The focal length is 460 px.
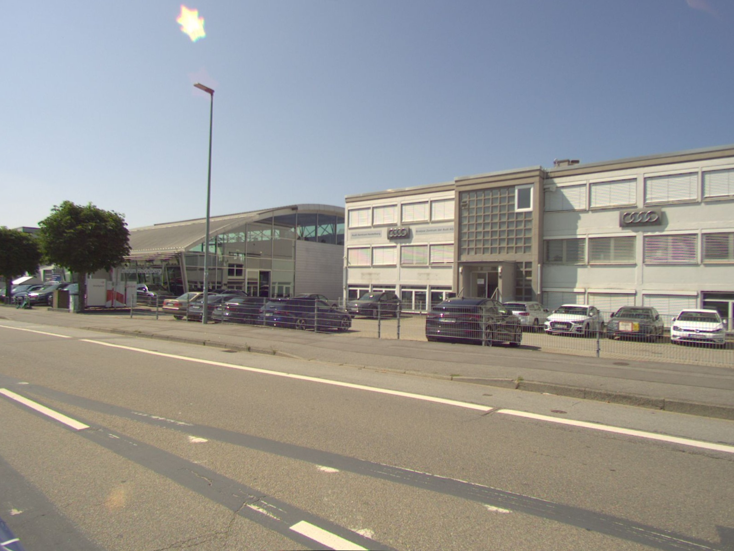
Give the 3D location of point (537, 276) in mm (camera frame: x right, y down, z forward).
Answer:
(9855, 51, 27340)

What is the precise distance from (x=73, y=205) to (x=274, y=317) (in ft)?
66.0

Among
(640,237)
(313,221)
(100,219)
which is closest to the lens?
(640,237)

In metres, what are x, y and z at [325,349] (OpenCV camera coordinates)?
(-1.09, 1.89, 12.05)

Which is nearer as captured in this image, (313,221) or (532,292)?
(532,292)

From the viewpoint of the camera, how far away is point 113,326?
736 inches

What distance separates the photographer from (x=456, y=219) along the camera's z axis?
30439mm

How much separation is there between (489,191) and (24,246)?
119 feet

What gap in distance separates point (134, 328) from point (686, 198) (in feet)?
88.4

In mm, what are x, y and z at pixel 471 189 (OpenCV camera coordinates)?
(6639, -5358, 29870)

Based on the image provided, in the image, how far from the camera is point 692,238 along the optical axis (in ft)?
92.6

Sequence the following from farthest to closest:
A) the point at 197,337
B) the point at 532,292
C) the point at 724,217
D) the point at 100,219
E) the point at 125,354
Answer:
the point at 532,292 > the point at 100,219 > the point at 724,217 > the point at 197,337 > the point at 125,354

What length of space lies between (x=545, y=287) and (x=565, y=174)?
652 cm

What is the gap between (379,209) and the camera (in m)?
35.3

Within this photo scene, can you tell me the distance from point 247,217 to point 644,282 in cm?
2929

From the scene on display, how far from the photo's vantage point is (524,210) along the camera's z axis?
1104 inches

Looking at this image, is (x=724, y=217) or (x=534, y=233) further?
(x=534, y=233)

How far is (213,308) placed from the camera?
18.1m

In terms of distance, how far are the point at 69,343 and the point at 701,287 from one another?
1083 inches

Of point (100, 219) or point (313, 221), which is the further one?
point (313, 221)

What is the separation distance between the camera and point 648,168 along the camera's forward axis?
25267mm

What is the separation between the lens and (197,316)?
18802 millimetres

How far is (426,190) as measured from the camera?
32870 millimetres
